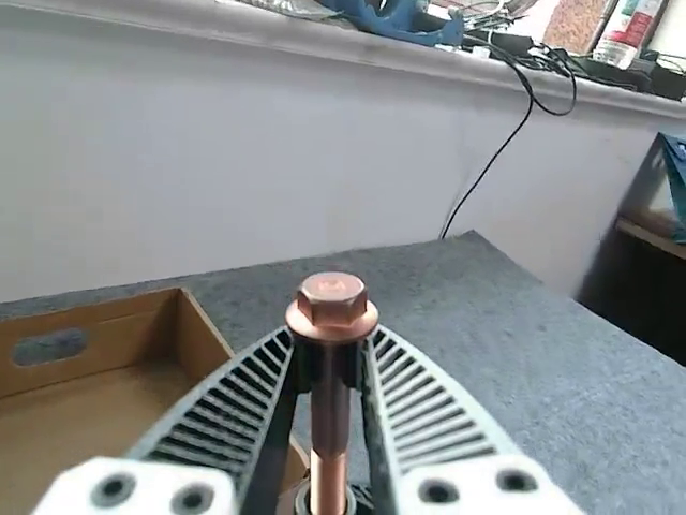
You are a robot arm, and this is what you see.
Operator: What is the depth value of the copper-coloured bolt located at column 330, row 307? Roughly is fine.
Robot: 5 inches
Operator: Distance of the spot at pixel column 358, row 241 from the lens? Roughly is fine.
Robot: 25 inches
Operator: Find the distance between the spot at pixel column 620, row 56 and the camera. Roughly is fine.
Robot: 32 inches
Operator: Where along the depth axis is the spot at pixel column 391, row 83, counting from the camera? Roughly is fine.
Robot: 21 inches
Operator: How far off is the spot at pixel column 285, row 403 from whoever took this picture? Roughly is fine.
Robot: 4 inches
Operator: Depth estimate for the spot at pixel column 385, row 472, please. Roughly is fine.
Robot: 3 inches
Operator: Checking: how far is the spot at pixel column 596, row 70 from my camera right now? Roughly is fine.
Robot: 31 inches
